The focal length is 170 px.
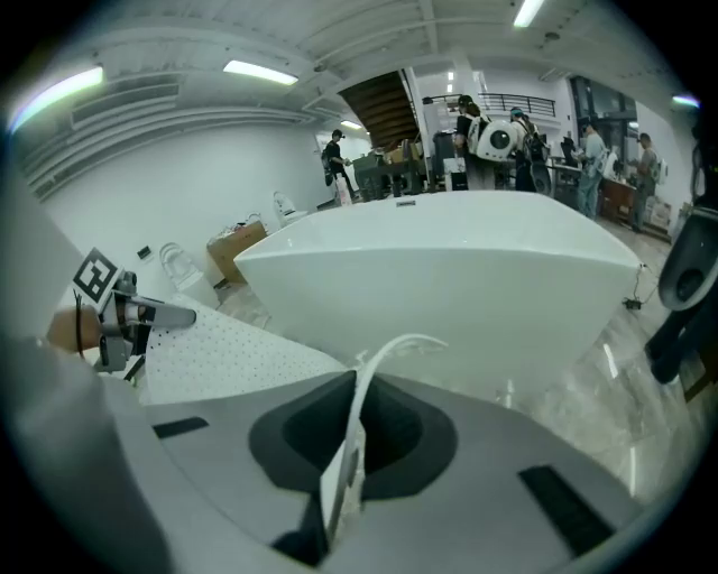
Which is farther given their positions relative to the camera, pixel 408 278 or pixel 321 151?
pixel 321 151

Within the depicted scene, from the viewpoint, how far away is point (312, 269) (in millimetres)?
510

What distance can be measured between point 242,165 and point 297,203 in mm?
1474

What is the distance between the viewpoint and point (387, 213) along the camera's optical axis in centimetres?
90.8

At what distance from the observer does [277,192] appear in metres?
3.012

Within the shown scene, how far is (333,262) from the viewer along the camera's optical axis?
17.85 inches

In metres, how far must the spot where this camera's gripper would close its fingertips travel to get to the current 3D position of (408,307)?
0.354

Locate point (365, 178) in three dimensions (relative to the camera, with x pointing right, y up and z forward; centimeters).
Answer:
(7.5, 210.8, 293.4)

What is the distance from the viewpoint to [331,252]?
435 mm

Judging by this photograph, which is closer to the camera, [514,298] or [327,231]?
[514,298]

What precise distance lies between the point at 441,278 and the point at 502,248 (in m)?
0.134

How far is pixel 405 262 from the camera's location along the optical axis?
35.9 centimetres

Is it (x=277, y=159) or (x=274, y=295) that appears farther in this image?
(x=277, y=159)

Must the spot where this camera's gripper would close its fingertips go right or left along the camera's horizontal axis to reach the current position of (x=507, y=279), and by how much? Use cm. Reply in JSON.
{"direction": "right", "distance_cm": 29.5}

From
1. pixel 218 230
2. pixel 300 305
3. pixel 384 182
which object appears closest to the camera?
pixel 300 305

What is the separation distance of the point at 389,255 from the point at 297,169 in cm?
440.4

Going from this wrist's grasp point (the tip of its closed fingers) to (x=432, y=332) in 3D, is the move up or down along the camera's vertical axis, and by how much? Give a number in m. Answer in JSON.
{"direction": "down", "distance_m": 0.075}

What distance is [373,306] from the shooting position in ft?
1.617

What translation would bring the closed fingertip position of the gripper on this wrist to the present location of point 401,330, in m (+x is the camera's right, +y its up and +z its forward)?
(0.129, -0.078, 0.398)

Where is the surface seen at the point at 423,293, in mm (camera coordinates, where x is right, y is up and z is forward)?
(147, -13, 386)

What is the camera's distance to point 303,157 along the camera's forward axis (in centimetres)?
350.0

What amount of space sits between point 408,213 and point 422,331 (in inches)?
26.08

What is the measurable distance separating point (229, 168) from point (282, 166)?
4.057 ft

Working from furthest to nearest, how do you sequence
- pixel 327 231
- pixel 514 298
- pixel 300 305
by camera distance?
pixel 327 231, pixel 300 305, pixel 514 298

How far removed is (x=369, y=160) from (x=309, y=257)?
358.2 centimetres

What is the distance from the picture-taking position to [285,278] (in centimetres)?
61.2

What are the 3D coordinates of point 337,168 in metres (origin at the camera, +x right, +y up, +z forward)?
(-0.563, 2.781, 3.445)
